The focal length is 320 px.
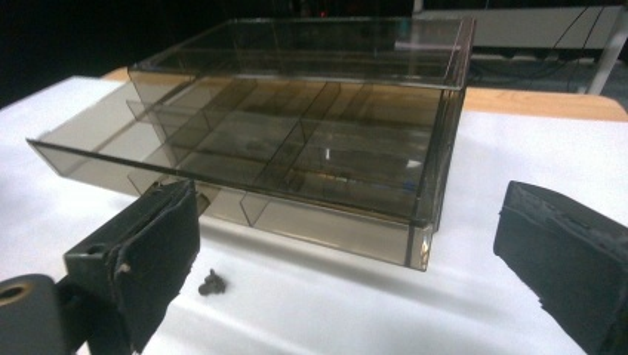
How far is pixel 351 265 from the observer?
0.205m

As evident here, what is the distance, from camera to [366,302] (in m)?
0.185

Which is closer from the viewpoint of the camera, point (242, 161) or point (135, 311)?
point (135, 311)

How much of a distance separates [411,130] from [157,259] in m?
0.148

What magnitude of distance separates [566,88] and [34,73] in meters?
2.158

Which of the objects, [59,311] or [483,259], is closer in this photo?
[59,311]

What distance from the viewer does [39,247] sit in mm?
251

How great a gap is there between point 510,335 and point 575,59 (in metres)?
2.042

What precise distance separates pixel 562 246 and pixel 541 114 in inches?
13.50

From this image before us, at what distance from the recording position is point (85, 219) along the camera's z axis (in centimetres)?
27.0

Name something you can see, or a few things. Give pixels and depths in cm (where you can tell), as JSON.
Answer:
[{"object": "drawer", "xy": [150, 148]}, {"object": "screw", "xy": [211, 283], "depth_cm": 19.9}]

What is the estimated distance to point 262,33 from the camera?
1.038 ft

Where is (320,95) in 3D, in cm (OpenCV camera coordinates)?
(0.4, -4.8, 18.7)

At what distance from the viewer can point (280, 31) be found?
0.306m

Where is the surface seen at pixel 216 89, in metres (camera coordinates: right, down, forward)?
(-0.065, -0.059, 0.217)

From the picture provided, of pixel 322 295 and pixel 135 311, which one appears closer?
pixel 135 311

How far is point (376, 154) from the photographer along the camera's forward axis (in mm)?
196

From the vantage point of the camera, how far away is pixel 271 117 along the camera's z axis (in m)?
0.210
